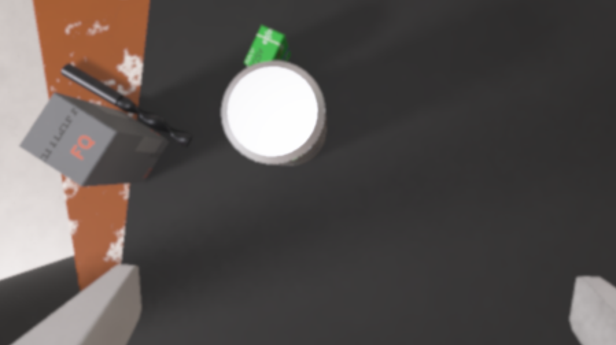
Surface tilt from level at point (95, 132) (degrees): 0 deg
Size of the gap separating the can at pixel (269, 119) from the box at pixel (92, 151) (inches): 2.5 inches
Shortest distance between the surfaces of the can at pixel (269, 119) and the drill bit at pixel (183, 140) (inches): 1.8 inches
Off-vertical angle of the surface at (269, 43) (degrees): 89 deg
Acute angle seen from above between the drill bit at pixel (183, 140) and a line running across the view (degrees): 30 deg
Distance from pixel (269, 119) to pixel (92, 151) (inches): 4.2 inches
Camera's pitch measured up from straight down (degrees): 2 deg
